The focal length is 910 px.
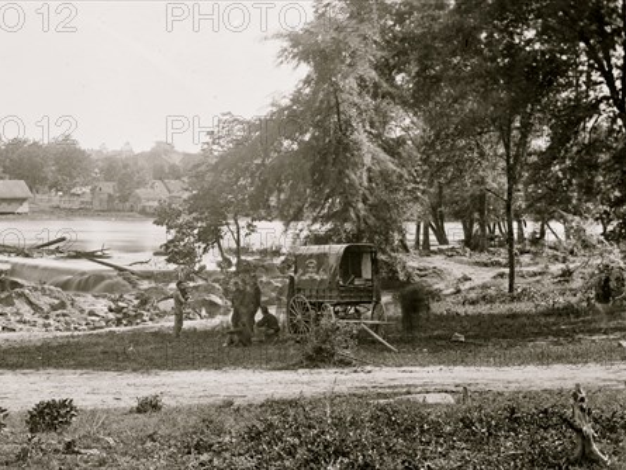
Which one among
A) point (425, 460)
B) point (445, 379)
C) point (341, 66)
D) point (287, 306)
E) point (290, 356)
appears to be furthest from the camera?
point (341, 66)

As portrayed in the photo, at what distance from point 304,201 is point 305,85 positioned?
456 centimetres

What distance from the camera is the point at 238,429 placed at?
14.1 m

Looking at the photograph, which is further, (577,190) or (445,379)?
(577,190)

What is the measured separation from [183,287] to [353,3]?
13.5 metres

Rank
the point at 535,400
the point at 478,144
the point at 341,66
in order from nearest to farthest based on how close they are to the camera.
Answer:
the point at 535,400
the point at 341,66
the point at 478,144

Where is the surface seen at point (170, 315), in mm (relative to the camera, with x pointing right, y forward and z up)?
(-6436, 41313, -3663)

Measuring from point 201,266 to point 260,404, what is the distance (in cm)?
3437

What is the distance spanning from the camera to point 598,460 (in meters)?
11.8

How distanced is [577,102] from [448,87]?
4594 millimetres

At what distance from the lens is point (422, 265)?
48.8 m

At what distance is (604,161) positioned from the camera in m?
28.4

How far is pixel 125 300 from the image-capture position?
150 feet

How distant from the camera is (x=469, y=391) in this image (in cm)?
1637

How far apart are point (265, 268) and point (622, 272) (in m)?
23.4

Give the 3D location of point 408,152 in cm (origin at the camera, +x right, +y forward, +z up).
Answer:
(386, 3688, 332)

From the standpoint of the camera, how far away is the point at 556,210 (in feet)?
102

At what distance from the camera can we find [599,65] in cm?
2879

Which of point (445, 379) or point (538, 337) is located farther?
point (538, 337)

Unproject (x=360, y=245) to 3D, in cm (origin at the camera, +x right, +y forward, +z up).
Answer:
(143, 2734, -32)

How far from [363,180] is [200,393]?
17233 mm

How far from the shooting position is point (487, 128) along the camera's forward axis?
35570 mm

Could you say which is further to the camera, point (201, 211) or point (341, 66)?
point (201, 211)
